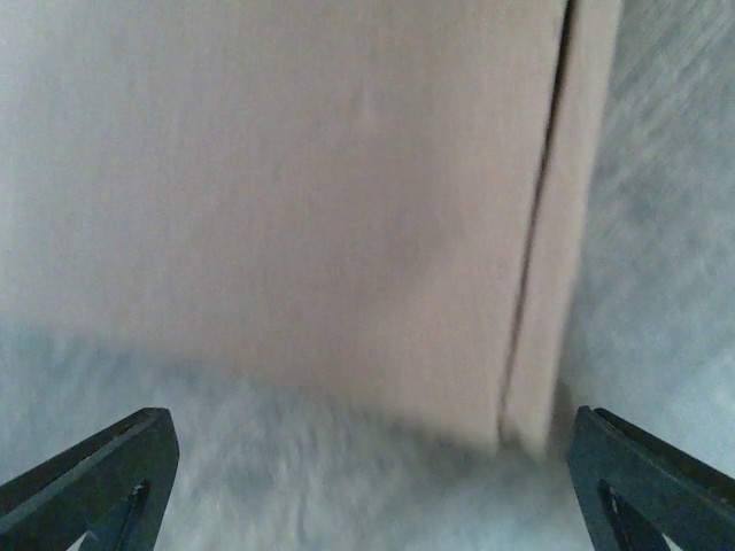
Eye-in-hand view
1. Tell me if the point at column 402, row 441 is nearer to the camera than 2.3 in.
No
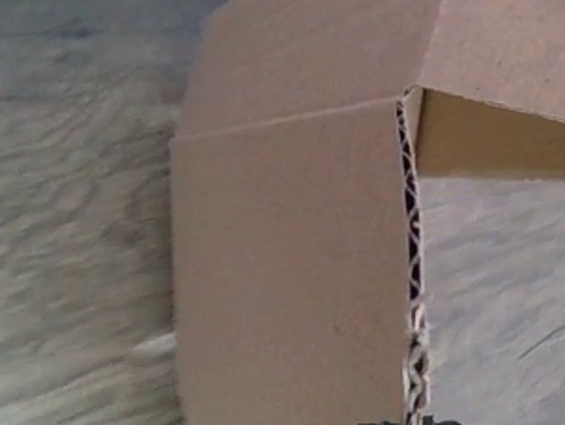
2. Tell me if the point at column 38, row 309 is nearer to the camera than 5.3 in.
No
